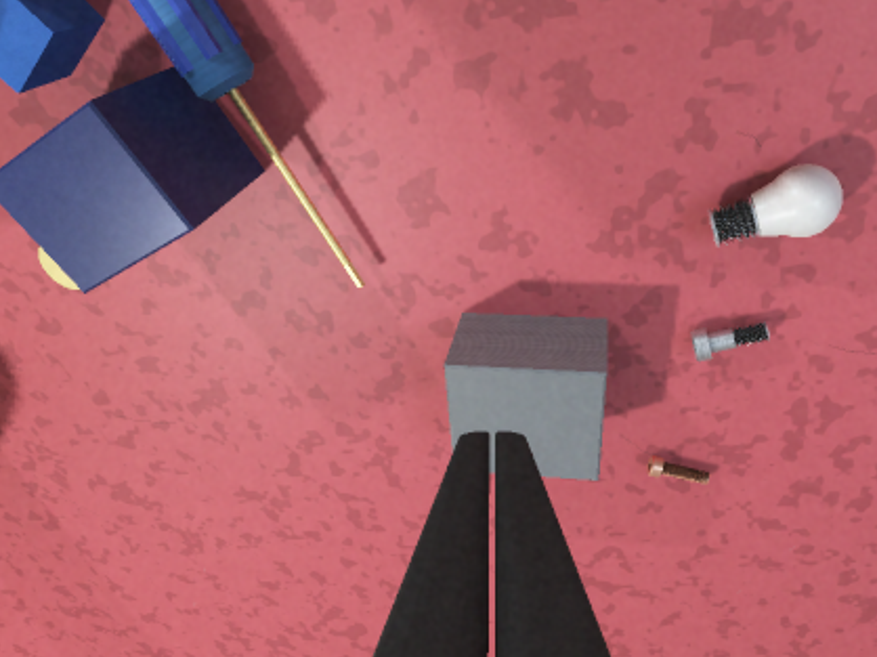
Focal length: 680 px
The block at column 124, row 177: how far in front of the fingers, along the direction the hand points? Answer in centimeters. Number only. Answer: 11.9
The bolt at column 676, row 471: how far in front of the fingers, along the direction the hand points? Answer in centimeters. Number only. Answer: 12.9
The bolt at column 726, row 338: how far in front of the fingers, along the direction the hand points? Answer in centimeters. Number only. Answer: 13.2
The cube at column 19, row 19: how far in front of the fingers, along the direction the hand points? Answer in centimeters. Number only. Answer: 15.6
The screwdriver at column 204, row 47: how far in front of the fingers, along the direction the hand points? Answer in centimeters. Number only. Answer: 15.3
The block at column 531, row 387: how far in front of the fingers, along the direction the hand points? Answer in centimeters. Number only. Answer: 11.1
